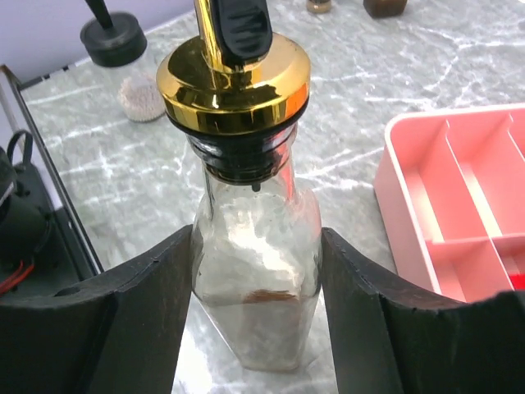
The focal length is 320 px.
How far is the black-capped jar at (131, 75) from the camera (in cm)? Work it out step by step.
Real span ≈ 11.5 cm
Endpoints: (106, 23), (152, 119)
Span in the image = sqrt((152 - 106)^2 + (119 - 23)^2) = 106 px
Depth = focal length * real span / span in the image = 320 * 11.5 / 106 = 34.7 cm
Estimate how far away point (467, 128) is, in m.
0.31
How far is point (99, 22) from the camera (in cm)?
32.1
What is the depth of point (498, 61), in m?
0.44
